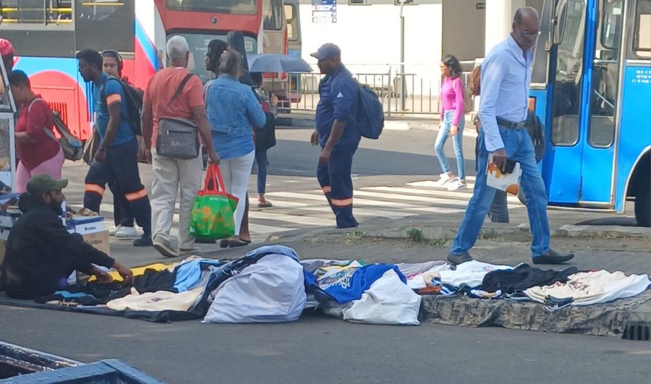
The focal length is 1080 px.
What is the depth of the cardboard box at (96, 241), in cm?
889.8
